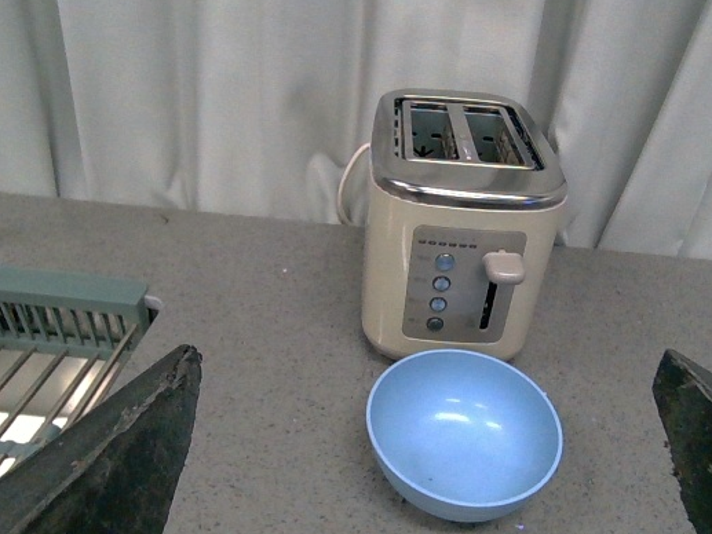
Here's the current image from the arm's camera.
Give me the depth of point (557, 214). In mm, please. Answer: 404 millimetres.
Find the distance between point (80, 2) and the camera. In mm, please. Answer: 564 millimetres.
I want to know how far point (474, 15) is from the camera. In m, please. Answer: 0.535 metres.
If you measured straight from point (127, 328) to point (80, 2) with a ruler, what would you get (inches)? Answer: 13.3 inches.
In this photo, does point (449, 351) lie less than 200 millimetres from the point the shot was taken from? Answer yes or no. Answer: No.
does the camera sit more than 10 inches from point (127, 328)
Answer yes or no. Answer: Yes.
